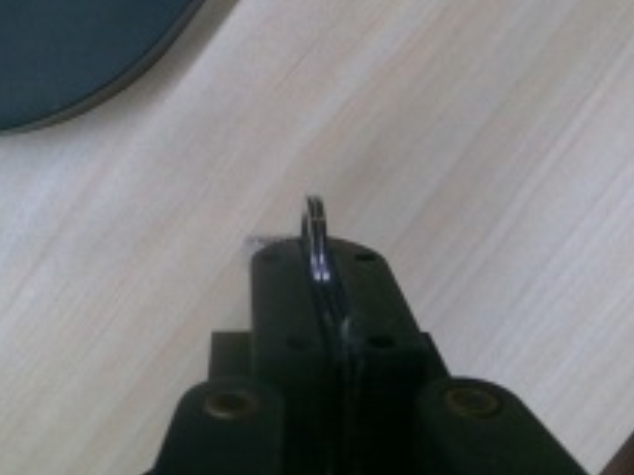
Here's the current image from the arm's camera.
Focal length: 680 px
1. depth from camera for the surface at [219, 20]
194 mm
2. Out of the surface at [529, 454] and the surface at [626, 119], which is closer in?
the surface at [529, 454]
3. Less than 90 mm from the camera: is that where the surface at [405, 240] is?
nope
